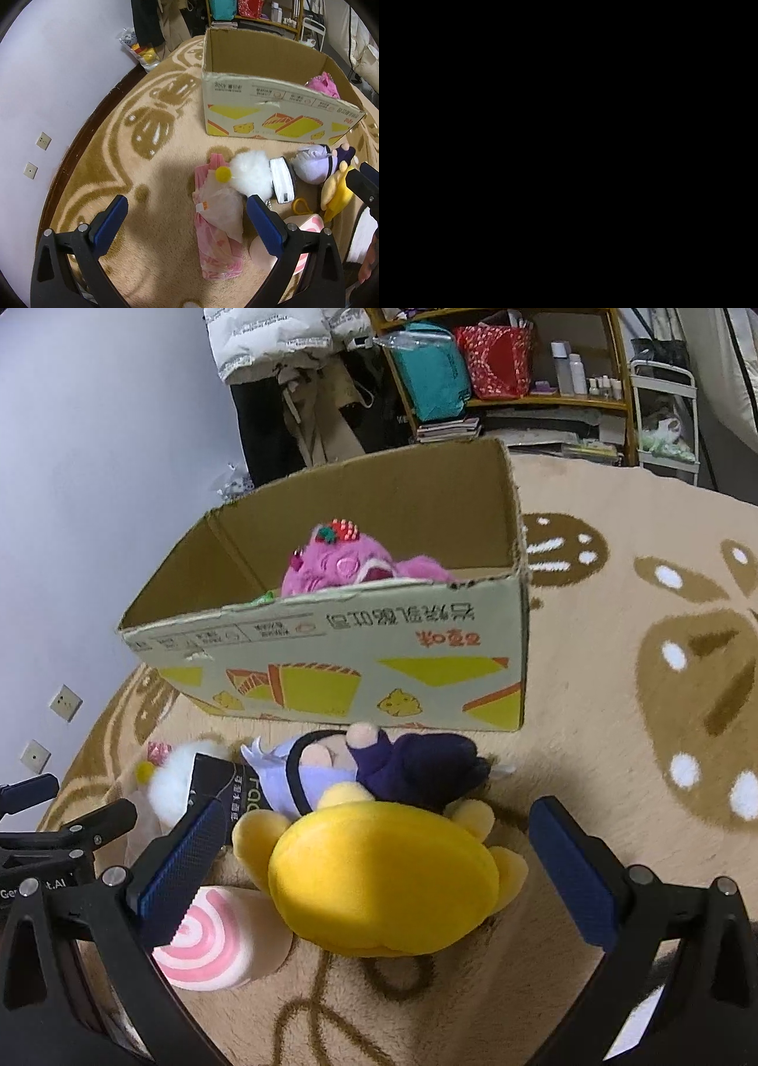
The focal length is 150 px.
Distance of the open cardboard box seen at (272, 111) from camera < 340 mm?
yes
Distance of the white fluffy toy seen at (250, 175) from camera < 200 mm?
yes
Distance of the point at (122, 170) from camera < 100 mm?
no
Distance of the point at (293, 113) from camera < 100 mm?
no
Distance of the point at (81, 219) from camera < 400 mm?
yes
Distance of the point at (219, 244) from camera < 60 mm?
no
